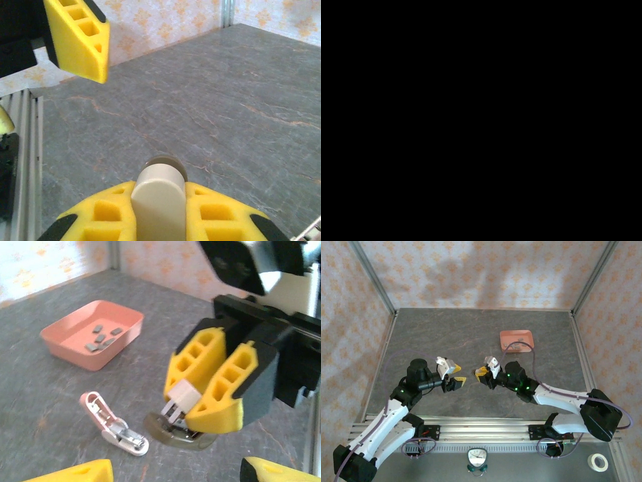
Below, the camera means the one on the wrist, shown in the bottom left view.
- the salmon-pink tray at pixel 75,350 ahead of fingertips along the tool axis (centimeters): 31.1
- the salmon-pink tray at pixel 75,350 left/right of gripper: left
